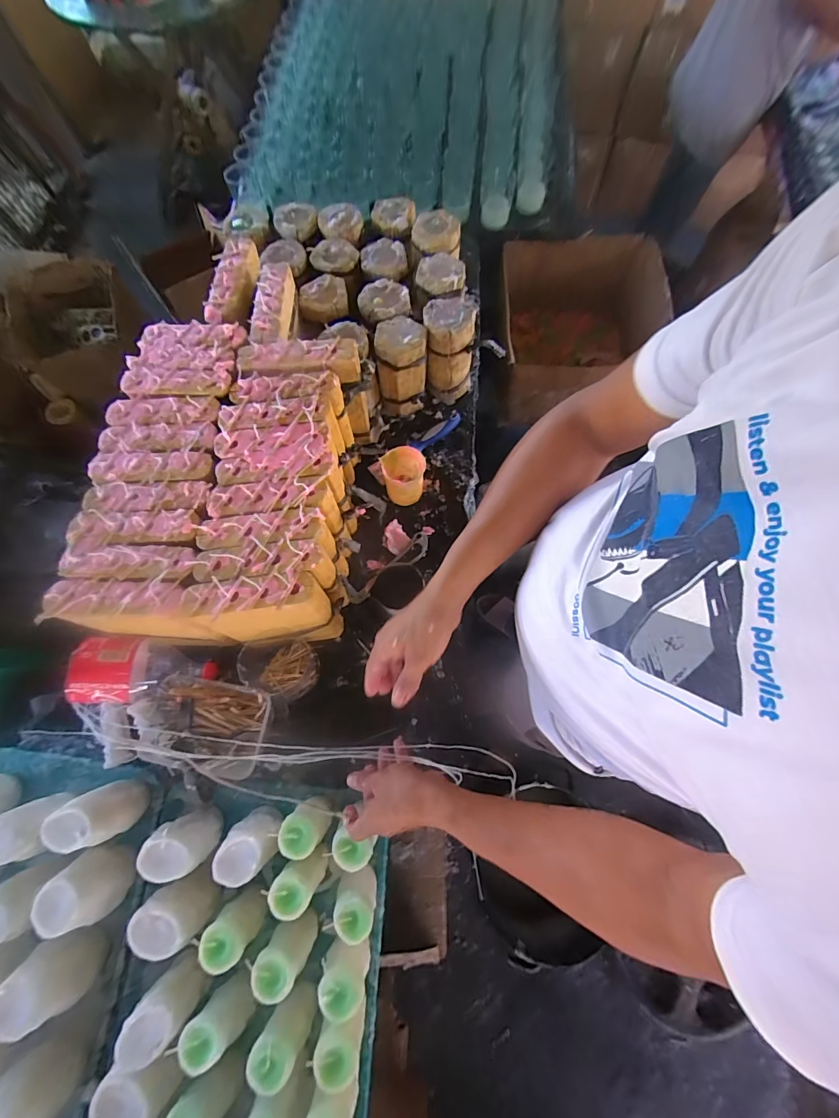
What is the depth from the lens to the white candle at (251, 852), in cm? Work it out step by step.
Edge pixels: (278, 811), (215, 882)
Real size across the line of sight ≈ 13.4 cm
Size in the image = √((278 - 215)² + (882 - 811)²) = 95 px
Focal length ≈ 400 px
Depth = focal length × real size / size in the image = 400 × 13.4 / 95 = 56.4 cm
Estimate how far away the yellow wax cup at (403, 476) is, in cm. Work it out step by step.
Edge pixels: (404, 445), (404, 507)
Real size across the line of sight ≈ 11.2 cm
Size in the image = 507 - 445 = 62 px
Depth = focal length × real size / size in the image = 400 × 11.2 / 62 = 72.3 cm
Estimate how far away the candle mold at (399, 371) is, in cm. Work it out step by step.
Edge pixels: (401, 315), (400, 415)
Real size across the line of sight ≈ 19.3 cm
Size in the image = √((401 - 400)² + (415 - 315)²) = 100 px
Depth = focal length × real size / size in the image = 400 × 19.3 / 100 = 77.2 cm
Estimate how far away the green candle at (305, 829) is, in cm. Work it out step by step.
Edge pixels: (327, 801), (282, 855)
Real size across the line of sight ≈ 10.2 cm
Size in the image = √((327 - 282)² + (855 - 801)²) = 70 px
Depth = focal length × real size / size in the image = 400 × 10.2 / 70 = 58.3 cm
